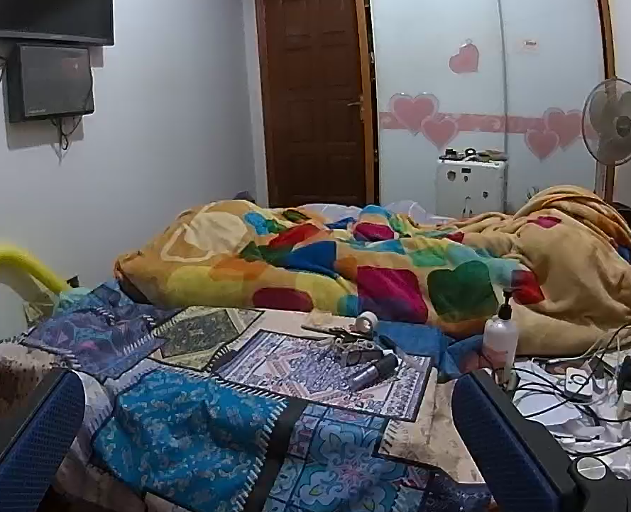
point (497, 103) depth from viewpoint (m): 2.26
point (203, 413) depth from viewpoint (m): 0.59
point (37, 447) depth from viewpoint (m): 0.08
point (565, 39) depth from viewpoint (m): 2.03
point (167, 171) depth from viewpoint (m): 2.27
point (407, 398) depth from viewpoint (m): 0.60
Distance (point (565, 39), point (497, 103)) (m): 0.62
